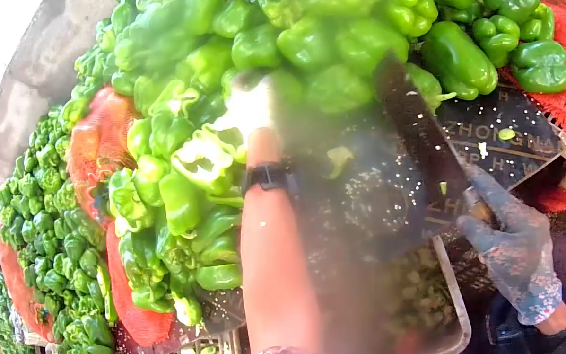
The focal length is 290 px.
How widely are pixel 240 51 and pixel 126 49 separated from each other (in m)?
0.37

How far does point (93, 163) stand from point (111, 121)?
11.8 centimetres

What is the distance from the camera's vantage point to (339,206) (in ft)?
1.40

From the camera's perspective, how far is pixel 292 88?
474 mm

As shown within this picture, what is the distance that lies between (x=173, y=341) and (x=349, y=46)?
66.1 cm

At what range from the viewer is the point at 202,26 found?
468 mm

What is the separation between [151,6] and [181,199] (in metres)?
0.41

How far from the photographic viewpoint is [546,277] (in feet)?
0.52

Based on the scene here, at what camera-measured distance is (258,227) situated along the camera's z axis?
28.1cm

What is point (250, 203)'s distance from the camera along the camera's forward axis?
11.96 inches

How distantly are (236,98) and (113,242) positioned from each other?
1.655 ft

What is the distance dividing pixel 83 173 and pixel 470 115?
87.2 centimetres

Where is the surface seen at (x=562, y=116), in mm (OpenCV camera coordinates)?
(421, -105, 285)

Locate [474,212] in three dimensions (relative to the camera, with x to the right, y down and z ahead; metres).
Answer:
(0.173, 0.032, 0.223)

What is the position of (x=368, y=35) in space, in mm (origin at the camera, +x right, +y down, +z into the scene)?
(113, -203, 365)

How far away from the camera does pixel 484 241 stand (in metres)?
0.20

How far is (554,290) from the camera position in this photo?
0.15 meters

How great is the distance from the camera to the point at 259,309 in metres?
0.23
